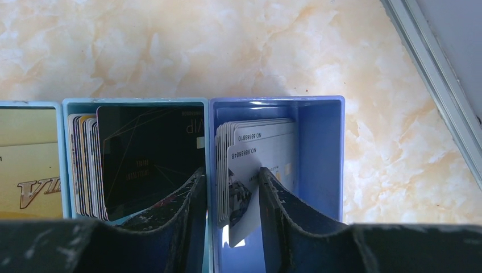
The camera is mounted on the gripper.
Distance from the claw tips to the card near 30,195 is estimated at 12.4 centimeters.
